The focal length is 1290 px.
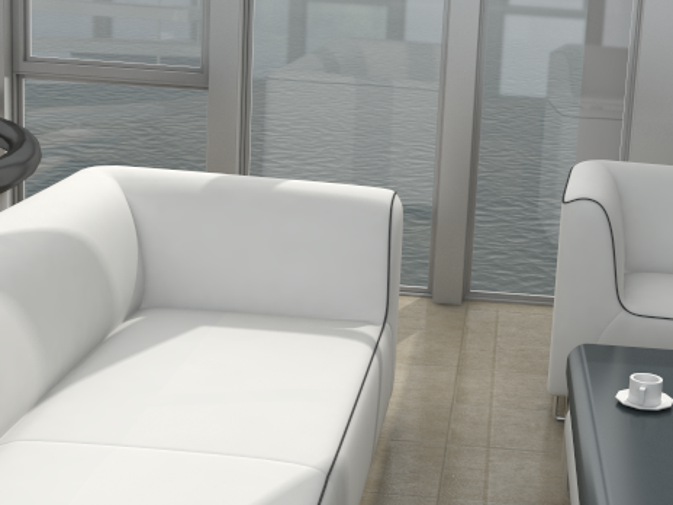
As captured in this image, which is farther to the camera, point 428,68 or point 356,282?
point 428,68

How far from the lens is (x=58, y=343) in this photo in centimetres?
298

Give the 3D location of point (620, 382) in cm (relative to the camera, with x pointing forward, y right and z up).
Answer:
(308, 69, -32)

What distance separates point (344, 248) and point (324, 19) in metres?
1.70

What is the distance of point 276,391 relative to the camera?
297 cm

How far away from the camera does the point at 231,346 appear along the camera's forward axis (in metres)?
3.27

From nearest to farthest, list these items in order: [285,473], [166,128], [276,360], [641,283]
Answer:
[285,473] → [276,360] → [641,283] → [166,128]

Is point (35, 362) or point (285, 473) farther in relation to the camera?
point (35, 362)

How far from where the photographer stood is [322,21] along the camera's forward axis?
5.01 meters

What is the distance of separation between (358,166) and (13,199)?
1399 mm

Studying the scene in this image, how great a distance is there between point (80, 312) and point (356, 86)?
220 cm

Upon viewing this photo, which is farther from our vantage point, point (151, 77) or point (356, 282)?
point (151, 77)

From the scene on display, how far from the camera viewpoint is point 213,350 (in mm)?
3229

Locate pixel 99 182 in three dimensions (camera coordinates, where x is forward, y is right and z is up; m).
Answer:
(3.59, -0.64, 0.19)

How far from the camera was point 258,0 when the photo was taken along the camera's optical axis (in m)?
5.03

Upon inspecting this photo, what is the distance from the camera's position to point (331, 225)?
141 inches

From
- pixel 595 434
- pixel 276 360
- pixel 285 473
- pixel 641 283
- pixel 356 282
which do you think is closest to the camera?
pixel 285 473

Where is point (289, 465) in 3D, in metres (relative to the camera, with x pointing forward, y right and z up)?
(2.59, -0.09, -0.42)

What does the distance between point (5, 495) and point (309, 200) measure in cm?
143

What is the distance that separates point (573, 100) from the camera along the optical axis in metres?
4.95

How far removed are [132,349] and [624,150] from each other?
2.45 metres

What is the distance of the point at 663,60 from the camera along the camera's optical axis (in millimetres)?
4746

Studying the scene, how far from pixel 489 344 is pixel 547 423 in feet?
2.48
